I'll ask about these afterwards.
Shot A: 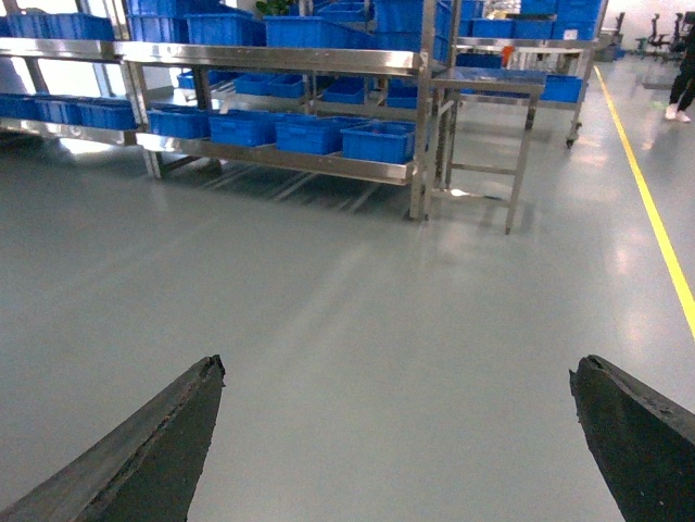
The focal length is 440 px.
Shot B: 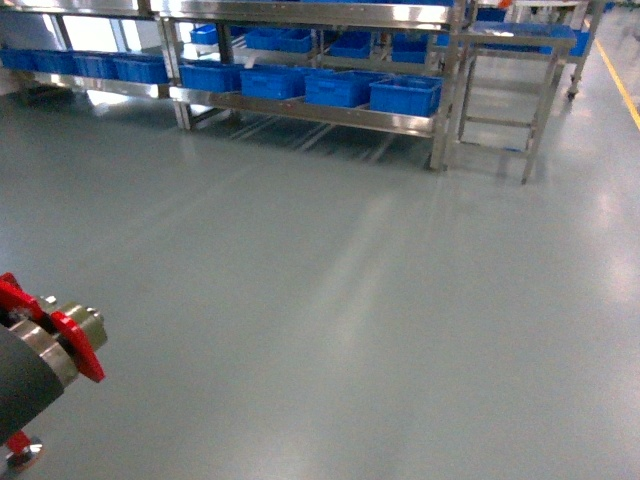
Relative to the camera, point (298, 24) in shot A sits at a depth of 2.23 meters.
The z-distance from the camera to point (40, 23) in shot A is 2.80 meters.
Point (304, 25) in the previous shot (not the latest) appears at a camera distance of 2.22 meters.
